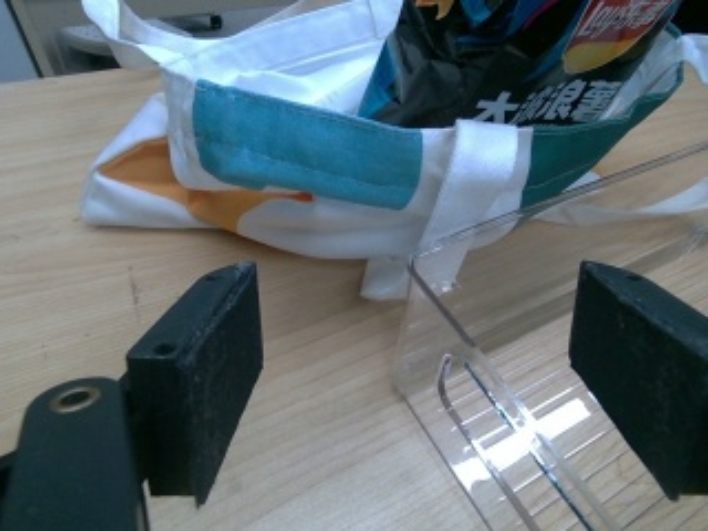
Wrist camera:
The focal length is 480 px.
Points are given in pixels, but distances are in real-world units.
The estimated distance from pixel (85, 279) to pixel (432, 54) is 0.211 m.
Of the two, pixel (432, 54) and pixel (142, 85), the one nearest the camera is pixel (432, 54).
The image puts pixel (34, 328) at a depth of 0.237 m.
